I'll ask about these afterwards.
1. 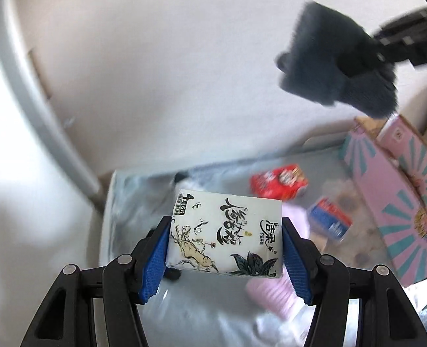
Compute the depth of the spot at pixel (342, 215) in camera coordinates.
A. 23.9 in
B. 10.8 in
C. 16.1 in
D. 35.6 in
B.

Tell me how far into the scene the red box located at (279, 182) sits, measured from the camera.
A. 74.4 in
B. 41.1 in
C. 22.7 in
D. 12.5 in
D.

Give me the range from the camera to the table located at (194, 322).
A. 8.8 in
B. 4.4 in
A.

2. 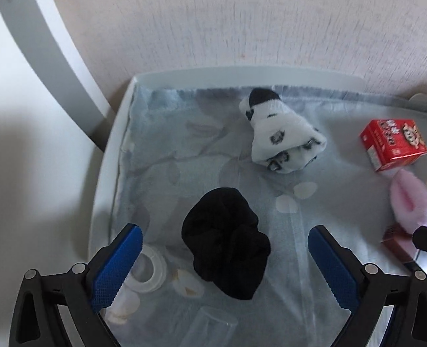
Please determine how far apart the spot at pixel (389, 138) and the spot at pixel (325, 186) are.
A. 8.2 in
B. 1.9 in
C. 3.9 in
C.

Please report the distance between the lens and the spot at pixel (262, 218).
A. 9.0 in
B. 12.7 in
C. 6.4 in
C.

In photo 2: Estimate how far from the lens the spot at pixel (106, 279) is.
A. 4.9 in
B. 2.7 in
B.

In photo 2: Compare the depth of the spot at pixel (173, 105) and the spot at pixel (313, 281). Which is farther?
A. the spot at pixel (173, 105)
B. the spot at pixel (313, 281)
A.

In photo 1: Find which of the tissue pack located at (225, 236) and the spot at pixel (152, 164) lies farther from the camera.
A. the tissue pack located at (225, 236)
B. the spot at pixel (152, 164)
B.

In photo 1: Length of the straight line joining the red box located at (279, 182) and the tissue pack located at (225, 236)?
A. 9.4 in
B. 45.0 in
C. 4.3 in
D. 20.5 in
A.

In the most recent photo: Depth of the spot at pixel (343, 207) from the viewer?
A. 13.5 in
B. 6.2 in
B.

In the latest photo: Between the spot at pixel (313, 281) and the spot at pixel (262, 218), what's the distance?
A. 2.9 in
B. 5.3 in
A.

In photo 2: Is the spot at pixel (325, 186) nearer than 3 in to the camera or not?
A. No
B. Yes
A.

